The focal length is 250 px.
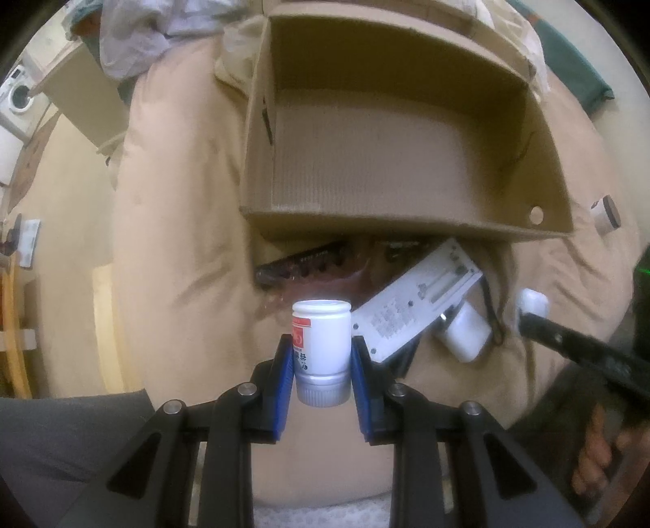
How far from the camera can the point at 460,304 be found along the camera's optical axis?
0.200 meters

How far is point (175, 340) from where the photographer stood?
188 millimetres

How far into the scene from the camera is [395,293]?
18.5 centimetres

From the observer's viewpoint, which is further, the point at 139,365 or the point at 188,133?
the point at 188,133

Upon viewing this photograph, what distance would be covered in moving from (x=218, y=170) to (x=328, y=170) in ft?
0.352

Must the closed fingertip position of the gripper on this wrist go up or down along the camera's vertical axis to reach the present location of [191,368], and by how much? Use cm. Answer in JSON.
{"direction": "down", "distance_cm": 4.5}

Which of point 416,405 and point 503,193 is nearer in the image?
point 416,405

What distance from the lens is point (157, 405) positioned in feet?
0.574

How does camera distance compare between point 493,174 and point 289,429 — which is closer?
point 289,429

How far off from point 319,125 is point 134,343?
28.4cm

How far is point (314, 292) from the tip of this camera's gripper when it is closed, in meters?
0.076

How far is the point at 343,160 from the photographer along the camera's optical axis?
0.222 m

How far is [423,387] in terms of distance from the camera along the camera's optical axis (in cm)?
19.8

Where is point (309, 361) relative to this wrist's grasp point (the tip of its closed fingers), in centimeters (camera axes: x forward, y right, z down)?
(-3.1, -0.5, 0.1)

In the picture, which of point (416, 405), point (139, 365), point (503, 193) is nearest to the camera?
point (416, 405)

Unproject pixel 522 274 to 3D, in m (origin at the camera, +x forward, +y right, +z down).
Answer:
(0.224, 0.234, -0.001)

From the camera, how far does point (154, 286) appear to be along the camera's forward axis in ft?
0.636

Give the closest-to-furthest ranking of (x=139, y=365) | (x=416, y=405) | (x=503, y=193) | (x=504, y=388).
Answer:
(x=416, y=405)
(x=139, y=365)
(x=504, y=388)
(x=503, y=193)

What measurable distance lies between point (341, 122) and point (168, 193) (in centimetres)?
19.1

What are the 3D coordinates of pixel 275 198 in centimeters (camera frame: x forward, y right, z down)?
(21.3, -4.1, -6.9)

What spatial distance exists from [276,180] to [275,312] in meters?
0.119

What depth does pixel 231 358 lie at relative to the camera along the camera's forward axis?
0.190m

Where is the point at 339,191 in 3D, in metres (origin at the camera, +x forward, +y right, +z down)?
(0.218, 0.016, -0.077)

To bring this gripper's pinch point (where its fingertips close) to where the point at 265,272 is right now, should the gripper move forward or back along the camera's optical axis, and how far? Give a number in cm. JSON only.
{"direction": "forward", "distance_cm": 6.2}

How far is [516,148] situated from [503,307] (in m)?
0.187

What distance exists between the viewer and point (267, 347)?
194mm

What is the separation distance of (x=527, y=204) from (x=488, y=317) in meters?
0.137
